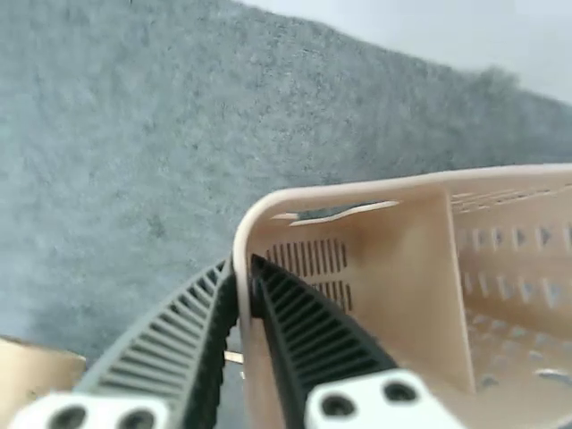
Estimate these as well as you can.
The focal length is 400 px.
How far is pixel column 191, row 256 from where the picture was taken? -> 27.9 cm.
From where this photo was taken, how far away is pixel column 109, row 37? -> 31.9 cm, roughly.
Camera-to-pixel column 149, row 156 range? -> That's 29.6 cm.
